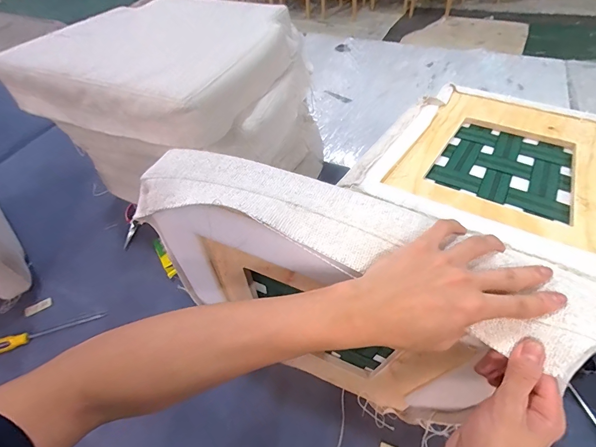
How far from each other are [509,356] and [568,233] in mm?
345

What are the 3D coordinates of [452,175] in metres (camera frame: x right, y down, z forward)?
(0.298, -0.094, 0.674)

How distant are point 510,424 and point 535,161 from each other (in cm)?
56.2

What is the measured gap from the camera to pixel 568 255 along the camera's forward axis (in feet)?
1.725

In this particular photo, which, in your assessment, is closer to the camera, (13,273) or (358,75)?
(13,273)

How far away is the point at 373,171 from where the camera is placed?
25.59 inches

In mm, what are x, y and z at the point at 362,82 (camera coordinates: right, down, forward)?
(327, -721, 1761)

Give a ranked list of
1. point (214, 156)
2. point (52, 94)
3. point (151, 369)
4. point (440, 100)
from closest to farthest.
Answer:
point (151, 369) < point (214, 156) < point (52, 94) < point (440, 100)

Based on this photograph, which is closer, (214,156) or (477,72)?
(214,156)

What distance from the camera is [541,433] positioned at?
303 mm

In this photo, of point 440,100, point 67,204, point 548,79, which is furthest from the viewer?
point 548,79

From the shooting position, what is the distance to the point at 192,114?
567 millimetres

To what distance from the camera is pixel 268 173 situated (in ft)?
1.332

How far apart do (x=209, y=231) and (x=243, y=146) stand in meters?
0.274

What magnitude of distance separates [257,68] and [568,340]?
594mm

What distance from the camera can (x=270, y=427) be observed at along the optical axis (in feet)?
2.275

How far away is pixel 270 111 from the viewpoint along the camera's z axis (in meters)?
0.677

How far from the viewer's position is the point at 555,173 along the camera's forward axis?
2.152 feet

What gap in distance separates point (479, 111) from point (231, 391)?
31.87 inches

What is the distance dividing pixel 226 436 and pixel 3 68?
85.4 cm

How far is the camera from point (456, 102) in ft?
2.606

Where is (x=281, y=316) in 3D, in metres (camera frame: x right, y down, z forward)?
(-0.014, 0.079, 0.301)

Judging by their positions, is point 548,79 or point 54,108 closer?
point 54,108
